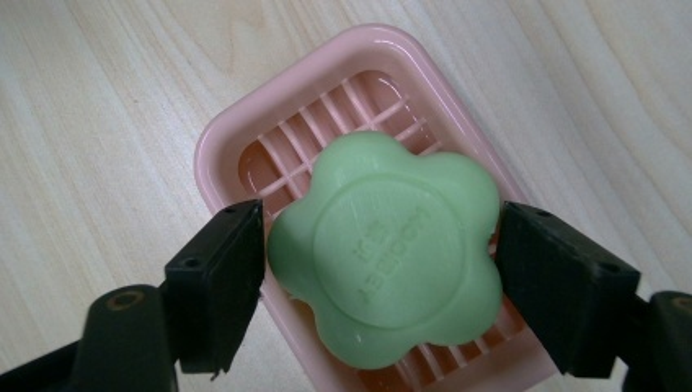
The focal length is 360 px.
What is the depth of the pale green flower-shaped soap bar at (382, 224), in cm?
9.4
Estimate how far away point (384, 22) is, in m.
0.142
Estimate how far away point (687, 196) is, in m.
0.128
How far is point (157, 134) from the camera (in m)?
0.153
